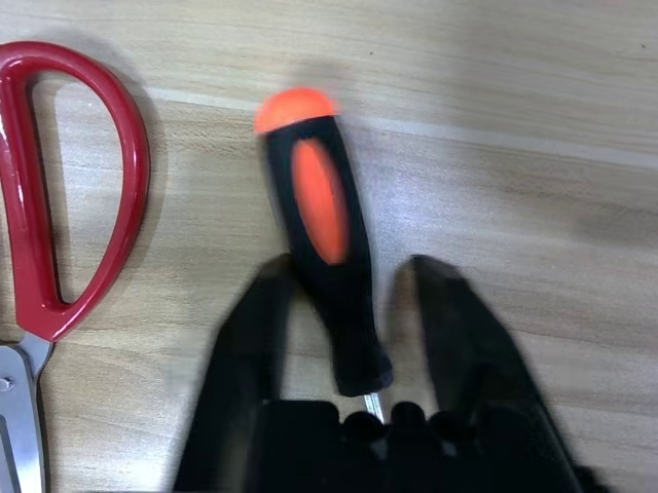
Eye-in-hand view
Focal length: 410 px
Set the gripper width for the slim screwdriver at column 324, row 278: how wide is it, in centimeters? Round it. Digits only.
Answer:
2
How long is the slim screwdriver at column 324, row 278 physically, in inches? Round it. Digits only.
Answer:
3
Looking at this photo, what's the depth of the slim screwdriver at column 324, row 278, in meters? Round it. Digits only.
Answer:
0.10
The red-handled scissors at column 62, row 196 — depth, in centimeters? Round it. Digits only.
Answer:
12
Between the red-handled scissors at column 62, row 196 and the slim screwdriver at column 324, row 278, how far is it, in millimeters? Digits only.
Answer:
82
